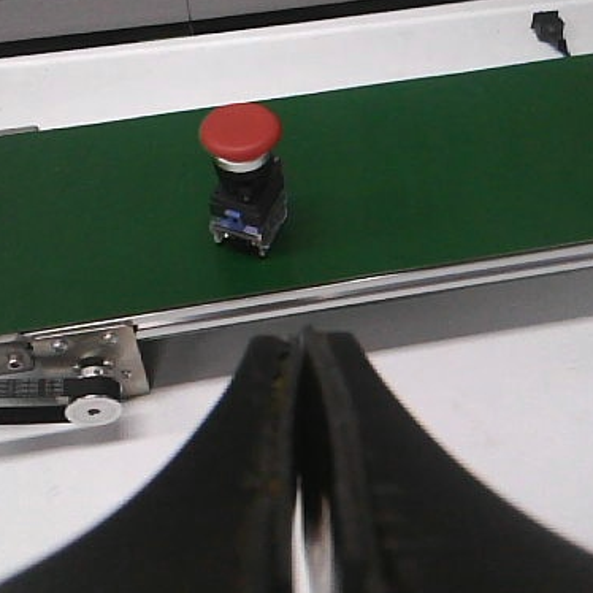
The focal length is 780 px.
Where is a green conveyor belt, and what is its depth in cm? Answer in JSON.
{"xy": [62, 225], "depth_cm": 42.5}
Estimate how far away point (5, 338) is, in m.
0.375
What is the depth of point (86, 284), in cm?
39.7
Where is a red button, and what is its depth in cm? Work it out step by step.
Position in the image: (238, 132)
Opposite edges: (200, 132), (281, 132)
Span in the image = 281 - 200 = 81 px
True span ≈ 3.7 cm
Depth = focal length × true span / span in the image = 780 × 3.7 / 81 = 35.6 cm
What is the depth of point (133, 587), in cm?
5.9
